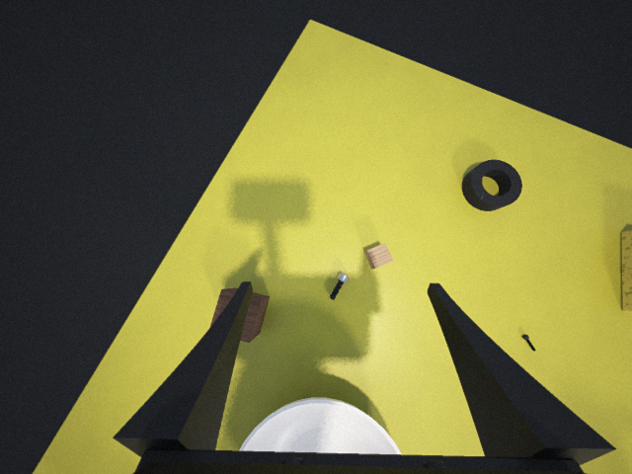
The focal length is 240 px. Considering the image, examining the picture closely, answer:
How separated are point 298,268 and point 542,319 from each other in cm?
27.2

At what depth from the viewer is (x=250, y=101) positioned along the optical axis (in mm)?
1357

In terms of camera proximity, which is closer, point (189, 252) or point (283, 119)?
point (189, 252)

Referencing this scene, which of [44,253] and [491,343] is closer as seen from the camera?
[491,343]

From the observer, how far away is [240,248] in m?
0.281

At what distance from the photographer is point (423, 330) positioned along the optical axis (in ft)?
0.857

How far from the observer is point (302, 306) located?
0.268m

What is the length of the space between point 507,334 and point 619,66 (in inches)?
84.30

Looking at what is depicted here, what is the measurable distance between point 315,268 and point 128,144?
157.0cm

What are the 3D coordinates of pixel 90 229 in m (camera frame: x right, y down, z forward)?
(-1.170, -0.038, 1.245)

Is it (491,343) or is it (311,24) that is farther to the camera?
(311,24)

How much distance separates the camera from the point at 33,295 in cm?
119.1

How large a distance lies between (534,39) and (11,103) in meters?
3.050

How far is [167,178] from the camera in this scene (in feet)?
4.219

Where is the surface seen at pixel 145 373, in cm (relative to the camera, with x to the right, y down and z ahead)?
(-18.4, 14.8, 25.9)

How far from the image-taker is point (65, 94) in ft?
4.555

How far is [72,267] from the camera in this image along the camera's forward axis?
121.2cm

